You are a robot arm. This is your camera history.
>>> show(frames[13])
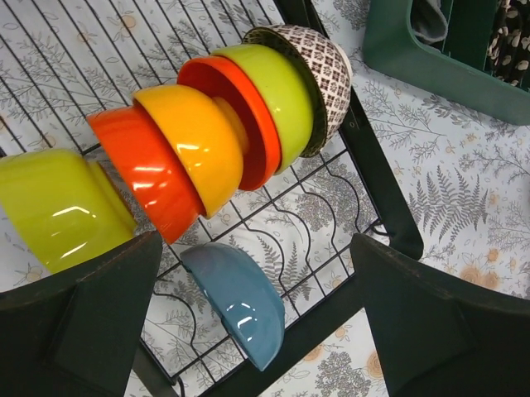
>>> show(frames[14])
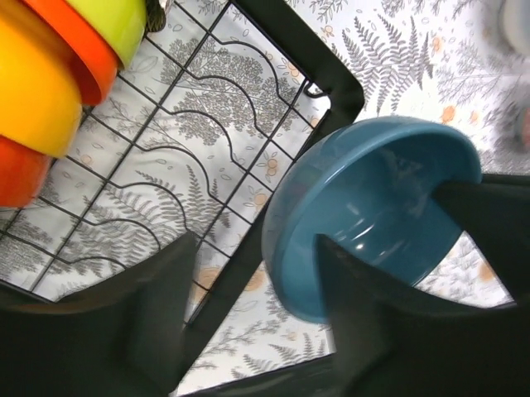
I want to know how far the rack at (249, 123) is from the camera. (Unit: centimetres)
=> 30.4 cm
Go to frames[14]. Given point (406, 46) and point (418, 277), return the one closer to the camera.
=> Point (418, 277)
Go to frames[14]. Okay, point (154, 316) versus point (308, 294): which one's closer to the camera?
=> Point (154, 316)
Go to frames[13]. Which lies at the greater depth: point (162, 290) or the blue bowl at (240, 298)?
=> Point (162, 290)
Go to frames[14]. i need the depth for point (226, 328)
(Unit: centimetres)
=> 33.3 cm
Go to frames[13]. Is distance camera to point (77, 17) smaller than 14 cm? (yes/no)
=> No
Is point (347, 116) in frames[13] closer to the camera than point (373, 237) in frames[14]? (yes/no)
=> No
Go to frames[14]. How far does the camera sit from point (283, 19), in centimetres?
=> 24.2 cm
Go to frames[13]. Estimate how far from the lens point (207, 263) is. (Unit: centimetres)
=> 24.0 cm
